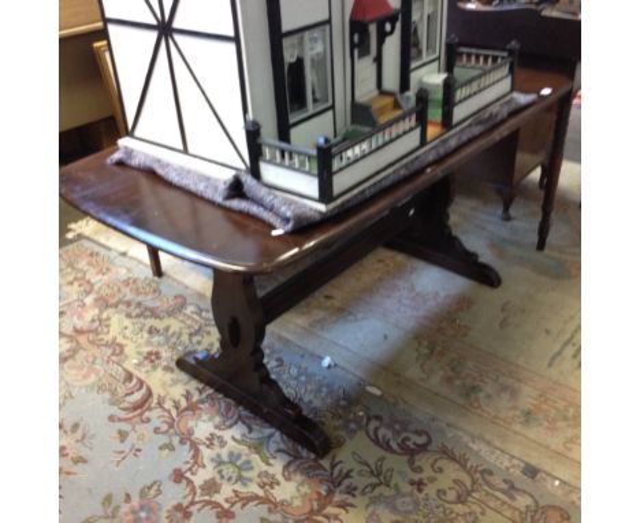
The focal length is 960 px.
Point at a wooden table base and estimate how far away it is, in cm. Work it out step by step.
Position in the image: (257, 311)
Opposite edges: (208, 385), (451, 199)
Apparent span = √((451 - 208)² + (385 - 199)²) = 306 px
Real span ≈ 84.8 cm
Depth = focal length · real span / apparent span = 960 · 84.8 / 306 = 266.0 cm
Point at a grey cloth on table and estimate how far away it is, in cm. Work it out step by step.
Position in the image: (291, 208)
Opposite edges: (111, 163), (534, 97)
Apparent span = √((534 - 111)² + (163 - 97)²) = 428 px
Real span ≈ 101.8 cm
Depth = focal length · real span / apparent span = 960 · 101.8 / 428 = 228.3 cm
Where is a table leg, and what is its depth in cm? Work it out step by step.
Position in the image: (249, 363)
Opposite edges: (215, 271), (319, 455)
Apparent span = √((319 - 215)² + (455 - 271)²) = 211 px
Real span ≈ 56.3 cm
Depth = focal length · real span / apparent span = 960 · 56.3 / 211 = 256.2 cm
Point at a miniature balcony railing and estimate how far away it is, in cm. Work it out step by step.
Position in the image: (337, 155)
Opposite edges: (252, 174), (425, 134)
Apparent span = √((425 - 252)² + (174 - 134)²) = 178 px
Real span ≈ 40.9 cm
Depth = focal length · real span / apparent span = 960 · 40.9 / 178 = 220.6 cm
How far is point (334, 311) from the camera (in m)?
3.041
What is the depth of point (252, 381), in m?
2.608
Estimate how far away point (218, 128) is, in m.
2.306
